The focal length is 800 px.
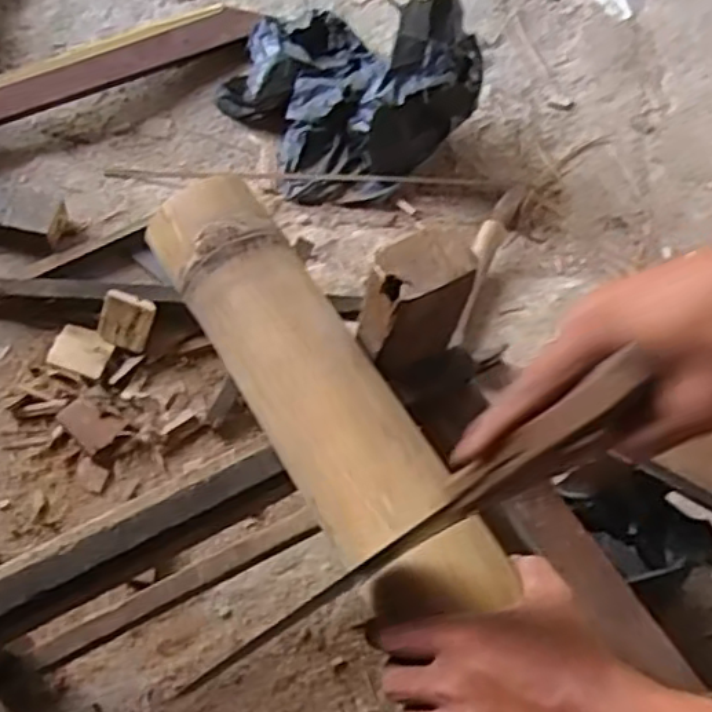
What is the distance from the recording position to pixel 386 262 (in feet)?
1.64

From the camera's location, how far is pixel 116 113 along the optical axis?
1.09 m

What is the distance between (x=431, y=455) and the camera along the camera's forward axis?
52.5 centimetres

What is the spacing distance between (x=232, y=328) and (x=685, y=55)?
1059 mm

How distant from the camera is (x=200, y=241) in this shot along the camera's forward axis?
1.821ft

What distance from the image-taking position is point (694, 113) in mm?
1250

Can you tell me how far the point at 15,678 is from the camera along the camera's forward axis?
0.67 meters

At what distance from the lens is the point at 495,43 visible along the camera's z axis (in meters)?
1.27

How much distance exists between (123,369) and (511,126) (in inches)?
26.57

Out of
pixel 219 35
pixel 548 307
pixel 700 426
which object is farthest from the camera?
pixel 219 35

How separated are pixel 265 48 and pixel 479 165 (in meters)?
0.34

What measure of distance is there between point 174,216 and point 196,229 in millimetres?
24

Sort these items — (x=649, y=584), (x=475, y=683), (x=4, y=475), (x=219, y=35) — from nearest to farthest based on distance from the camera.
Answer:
(x=475, y=683)
(x=649, y=584)
(x=4, y=475)
(x=219, y=35)

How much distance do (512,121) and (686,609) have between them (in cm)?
68.8

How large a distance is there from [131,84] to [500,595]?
911 mm

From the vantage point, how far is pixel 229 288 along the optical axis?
55.4cm

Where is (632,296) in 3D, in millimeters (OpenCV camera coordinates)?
(113, -25, 352)

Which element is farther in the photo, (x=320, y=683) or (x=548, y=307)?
(x=548, y=307)

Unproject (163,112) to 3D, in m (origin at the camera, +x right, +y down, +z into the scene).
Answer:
(-0.282, -0.356, 1.121)

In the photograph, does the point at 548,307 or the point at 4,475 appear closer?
the point at 4,475

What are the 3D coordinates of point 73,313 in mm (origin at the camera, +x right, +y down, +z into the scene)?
(-329, -50, 889)

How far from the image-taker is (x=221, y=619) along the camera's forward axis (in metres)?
0.80
